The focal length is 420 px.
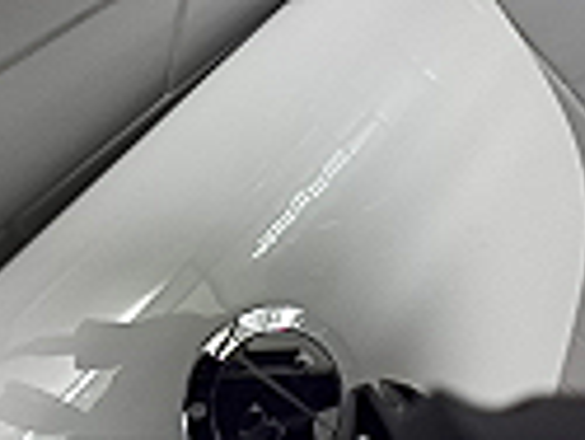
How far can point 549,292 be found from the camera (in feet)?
0.65

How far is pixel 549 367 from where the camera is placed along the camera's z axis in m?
0.19

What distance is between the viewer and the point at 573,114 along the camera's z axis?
29.4 cm

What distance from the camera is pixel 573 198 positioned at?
0.698 ft
